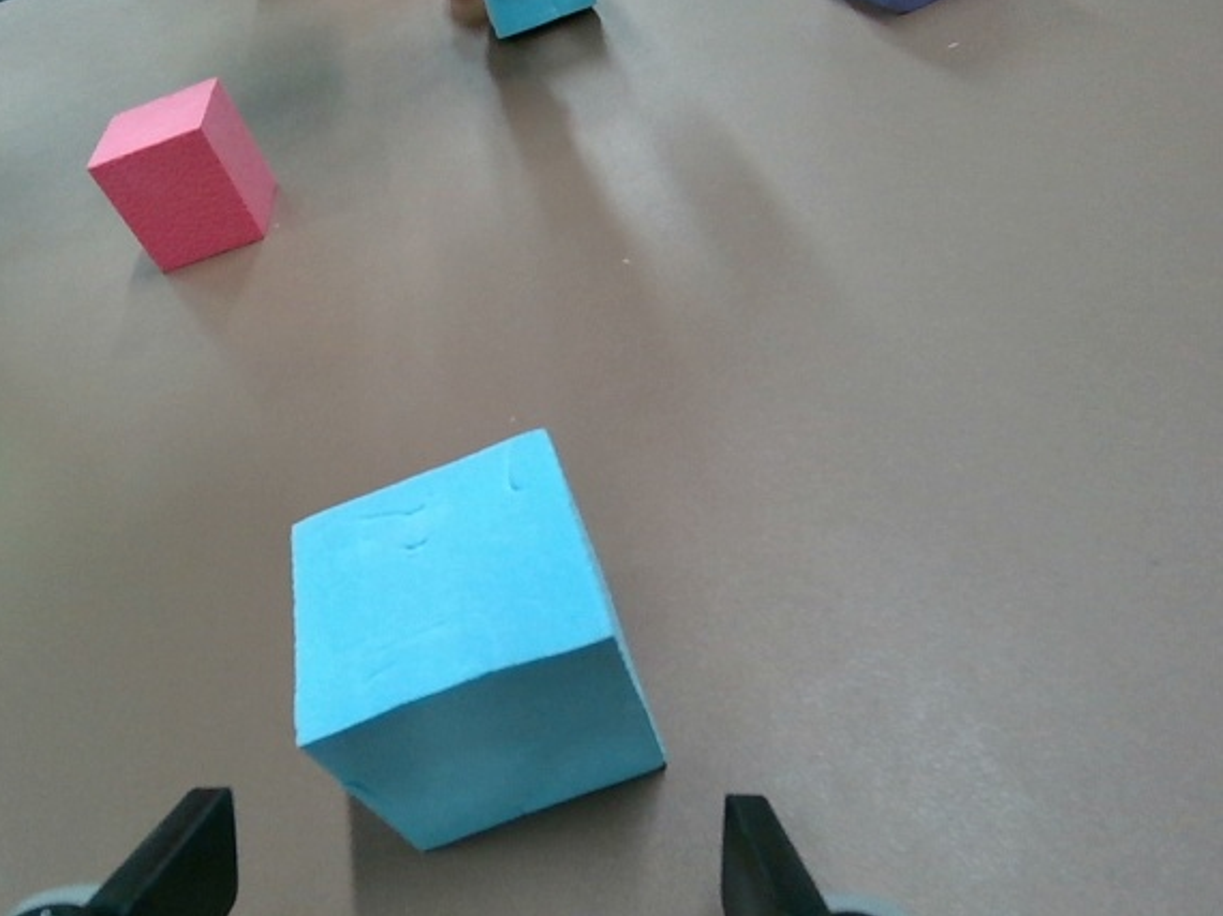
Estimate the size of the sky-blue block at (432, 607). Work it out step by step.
Real size ≈ 8.1 cm
Edges: (390, 488), (507, 820)
Size in pixels = √((507 - 390)² + (820 - 488)²) = 352 px
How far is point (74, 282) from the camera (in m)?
0.455
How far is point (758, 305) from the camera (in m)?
0.285
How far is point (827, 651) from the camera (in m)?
0.200
